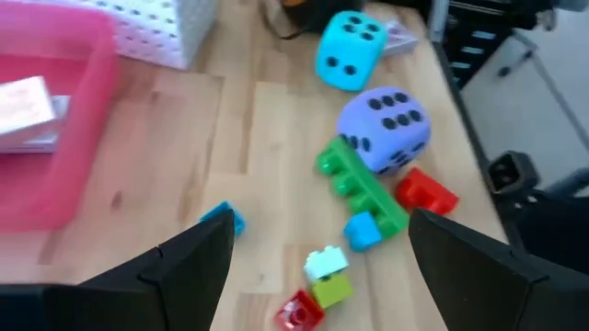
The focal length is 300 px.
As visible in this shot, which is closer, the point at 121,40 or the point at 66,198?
the point at 66,198

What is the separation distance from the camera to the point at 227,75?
421 millimetres

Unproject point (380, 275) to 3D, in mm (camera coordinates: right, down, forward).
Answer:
(87, 112, 310)

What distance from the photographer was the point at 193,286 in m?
0.07

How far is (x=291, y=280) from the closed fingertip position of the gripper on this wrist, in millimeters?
204

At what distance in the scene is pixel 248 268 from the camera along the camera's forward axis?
0.29 meters

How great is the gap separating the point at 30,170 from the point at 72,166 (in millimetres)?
70

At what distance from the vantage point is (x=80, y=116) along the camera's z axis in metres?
0.28

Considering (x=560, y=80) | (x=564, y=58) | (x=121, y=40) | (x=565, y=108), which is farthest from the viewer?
(x=564, y=58)

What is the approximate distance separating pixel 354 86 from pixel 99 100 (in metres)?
0.32

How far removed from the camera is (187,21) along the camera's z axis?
1.225 feet

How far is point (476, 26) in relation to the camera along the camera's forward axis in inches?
25.63

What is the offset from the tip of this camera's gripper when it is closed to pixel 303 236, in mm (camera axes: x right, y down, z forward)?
(-4, 54, 207)

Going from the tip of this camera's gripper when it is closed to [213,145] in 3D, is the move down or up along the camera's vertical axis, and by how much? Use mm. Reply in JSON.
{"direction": "up", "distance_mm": 46}

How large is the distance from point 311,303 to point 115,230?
0.20 meters

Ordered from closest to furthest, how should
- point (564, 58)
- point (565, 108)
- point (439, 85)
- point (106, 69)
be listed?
point (106, 69)
point (439, 85)
point (565, 108)
point (564, 58)

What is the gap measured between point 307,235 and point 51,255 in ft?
0.78

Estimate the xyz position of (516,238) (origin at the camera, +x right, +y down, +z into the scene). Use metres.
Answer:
(0.267, 0.086, 0.358)

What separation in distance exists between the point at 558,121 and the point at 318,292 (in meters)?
2.35

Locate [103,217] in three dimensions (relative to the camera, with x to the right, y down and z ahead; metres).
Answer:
(-0.190, 0.048, 0.290)

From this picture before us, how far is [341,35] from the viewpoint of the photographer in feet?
1.27

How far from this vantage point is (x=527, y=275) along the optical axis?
60 mm

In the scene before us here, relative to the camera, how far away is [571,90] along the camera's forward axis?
2087mm

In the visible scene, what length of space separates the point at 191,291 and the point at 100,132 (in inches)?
13.30

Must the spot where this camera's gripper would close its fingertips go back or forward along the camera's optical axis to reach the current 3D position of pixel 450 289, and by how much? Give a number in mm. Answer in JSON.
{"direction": "back", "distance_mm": 26}

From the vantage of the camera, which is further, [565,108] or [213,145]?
[565,108]

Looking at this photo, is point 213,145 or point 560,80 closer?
point 213,145
